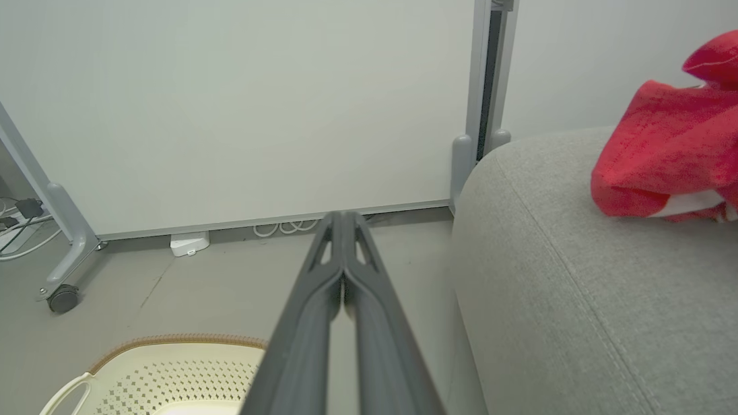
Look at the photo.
Measured from the camera, the farther of the point at 637,100 and the point at 147,36 is the point at 147,36.
The point at 185,62 sits 0.583 m from the camera.
Of the two, the point at 201,50 and the point at 224,157, the farther is the point at 224,157.
